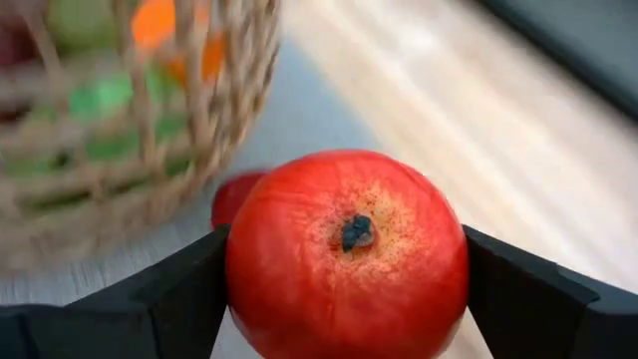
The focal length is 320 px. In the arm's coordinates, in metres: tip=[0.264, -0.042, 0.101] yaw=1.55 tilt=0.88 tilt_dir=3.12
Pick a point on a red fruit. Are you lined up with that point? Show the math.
Red fruit: at (349, 283)
Spot straight below the gripper: (349, 236)
Error right in the picture ≈ -0.004 m
Error up in the picture ≈ -0.021 m
Picture right, in the arm's axes = (cos(yaw), sin(yaw)) = (cos(1.55), sin(1.55)) = (0.021, 1.000)
Picture up, in the arm's axes = (-sin(yaw), cos(yaw)) = (-1.000, 0.021)
Move = error right × picture right + error up × picture up = -0.004 × (0.021, 1.000) + (-0.021) × (-1.000, 0.021) = (0.021, -0.004) m
Target = tip + move = (0.264, -0.042) + (0.021, -0.004) = (0.285, -0.046) m
Length of the move = √(0.021² + (-0.004)²) = 0.021 m
Lined up (within 0.02 m)? 0.021 ≥ 0.02, so no
